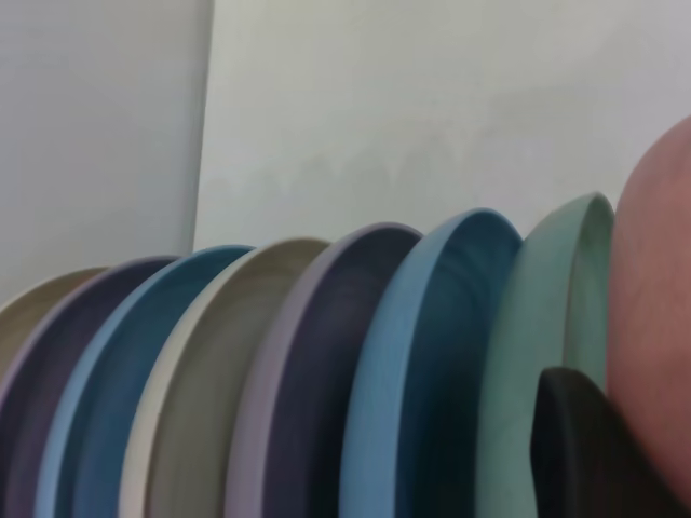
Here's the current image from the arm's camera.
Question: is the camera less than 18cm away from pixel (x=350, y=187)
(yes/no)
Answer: No

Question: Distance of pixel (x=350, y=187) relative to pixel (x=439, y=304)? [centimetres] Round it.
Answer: ~24cm

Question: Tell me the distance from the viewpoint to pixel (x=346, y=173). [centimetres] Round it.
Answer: ~43cm

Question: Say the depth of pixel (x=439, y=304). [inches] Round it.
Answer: ~8in

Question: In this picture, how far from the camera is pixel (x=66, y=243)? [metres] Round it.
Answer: ~0.45m

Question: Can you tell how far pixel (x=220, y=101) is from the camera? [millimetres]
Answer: ~488mm

